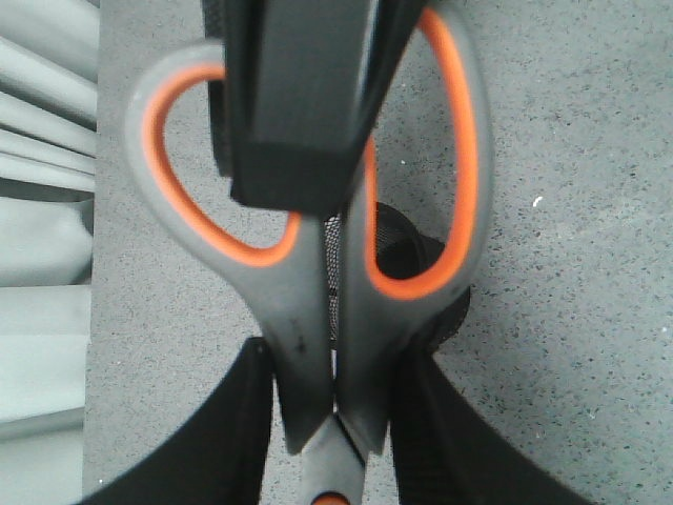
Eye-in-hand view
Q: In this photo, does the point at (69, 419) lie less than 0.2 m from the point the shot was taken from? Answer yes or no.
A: No
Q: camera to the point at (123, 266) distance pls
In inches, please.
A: It's about 21.4 in away.
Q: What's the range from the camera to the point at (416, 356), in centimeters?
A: I'd estimate 10.4 cm.
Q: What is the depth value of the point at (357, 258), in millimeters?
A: Roughly 104 mm from the viewpoint.
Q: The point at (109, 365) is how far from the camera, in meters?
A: Looks like 0.518 m.
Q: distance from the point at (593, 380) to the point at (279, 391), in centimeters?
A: Close to 26.7 cm.
